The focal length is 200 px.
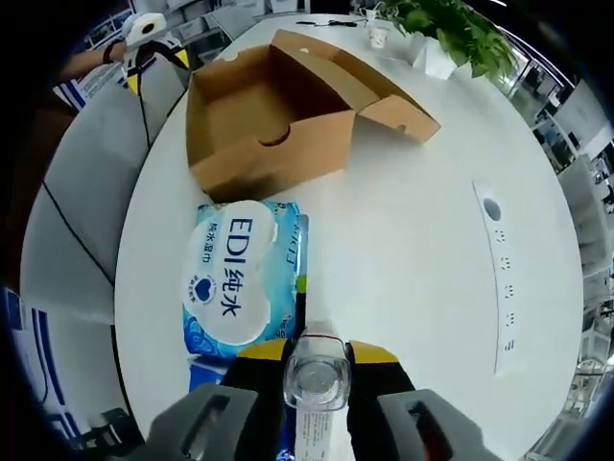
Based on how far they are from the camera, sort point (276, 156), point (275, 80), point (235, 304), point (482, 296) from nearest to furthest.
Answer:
point (235, 304) → point (276, 156) → point (482, 296) → point (275, 80)

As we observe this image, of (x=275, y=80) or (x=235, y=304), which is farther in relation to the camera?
(x=275, y=80)

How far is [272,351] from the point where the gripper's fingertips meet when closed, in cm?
5.1

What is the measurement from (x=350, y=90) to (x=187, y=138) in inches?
10.52

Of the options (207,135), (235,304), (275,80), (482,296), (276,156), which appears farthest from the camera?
(275,80)

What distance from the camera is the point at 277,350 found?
0.090 meters

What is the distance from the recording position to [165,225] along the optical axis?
8.55 inches

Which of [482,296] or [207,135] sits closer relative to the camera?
[482,296]

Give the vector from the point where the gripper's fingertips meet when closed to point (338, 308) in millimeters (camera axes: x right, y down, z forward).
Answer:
(10, 4, 64)

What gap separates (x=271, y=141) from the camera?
0.153 meters

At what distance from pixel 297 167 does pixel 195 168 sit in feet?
0.338

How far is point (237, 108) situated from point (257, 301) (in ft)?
1.079

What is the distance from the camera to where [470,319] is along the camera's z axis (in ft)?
0.604

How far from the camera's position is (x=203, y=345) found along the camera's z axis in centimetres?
12.9

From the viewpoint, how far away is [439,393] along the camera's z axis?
16.1cm

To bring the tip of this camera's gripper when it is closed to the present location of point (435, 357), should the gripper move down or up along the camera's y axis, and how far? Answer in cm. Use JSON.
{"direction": "down", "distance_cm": 6.7}

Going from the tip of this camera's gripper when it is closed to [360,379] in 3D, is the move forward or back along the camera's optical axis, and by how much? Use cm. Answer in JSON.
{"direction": "back", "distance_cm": 6.0}

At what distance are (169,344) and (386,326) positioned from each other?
25.2 cm

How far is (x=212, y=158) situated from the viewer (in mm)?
134

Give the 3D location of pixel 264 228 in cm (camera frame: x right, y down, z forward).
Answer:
(-3.9, -1.5, 14.8)

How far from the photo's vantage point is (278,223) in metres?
0.158

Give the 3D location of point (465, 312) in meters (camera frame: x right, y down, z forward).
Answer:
(0.179, 0.078, 0.187)

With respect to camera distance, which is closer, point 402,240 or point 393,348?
point 393,348

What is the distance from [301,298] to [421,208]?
0.174m

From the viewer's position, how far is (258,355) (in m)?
0.084

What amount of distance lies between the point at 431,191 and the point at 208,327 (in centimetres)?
28.2

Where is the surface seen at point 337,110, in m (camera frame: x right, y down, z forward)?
(0.021, -0.141, 0.173)
